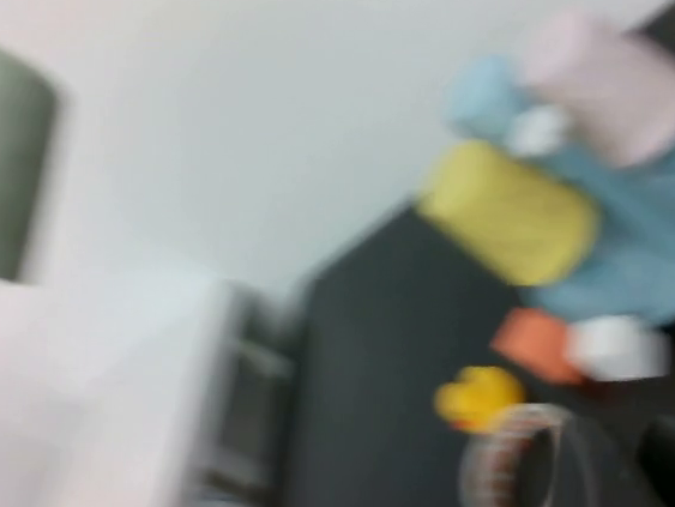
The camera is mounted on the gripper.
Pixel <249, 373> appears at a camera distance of 37.4 inches.
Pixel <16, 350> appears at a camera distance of 48.3 inches.
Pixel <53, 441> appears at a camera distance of 57.4 inches.
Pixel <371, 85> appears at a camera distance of 26.6 inches.
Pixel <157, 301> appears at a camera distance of 41.3 inches.
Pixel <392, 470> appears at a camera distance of 20.8 inches.
